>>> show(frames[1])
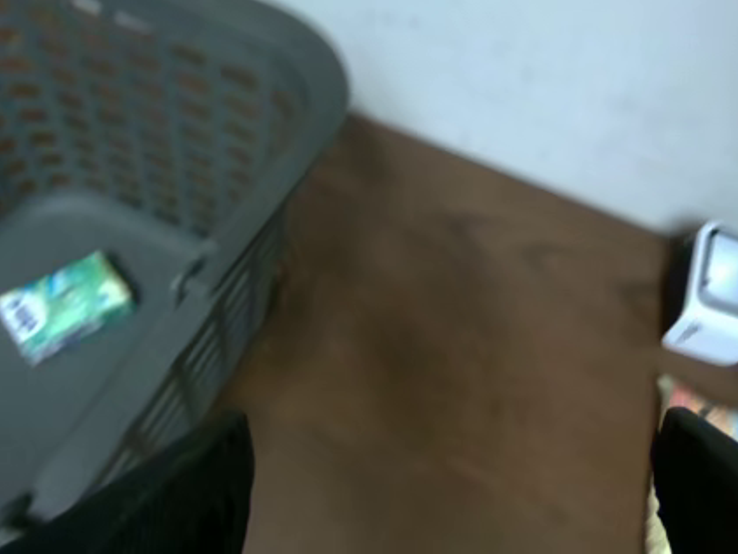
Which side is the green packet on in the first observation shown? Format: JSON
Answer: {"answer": "left"}
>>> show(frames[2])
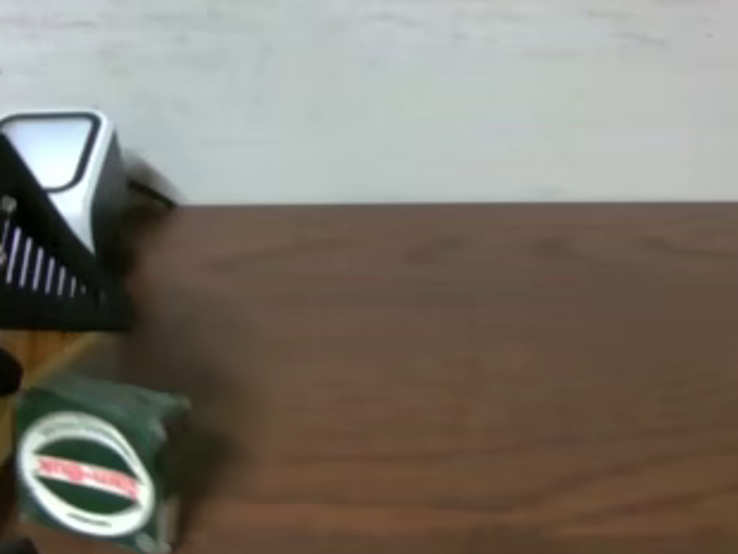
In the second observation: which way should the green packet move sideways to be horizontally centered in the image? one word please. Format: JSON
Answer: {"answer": "right"}
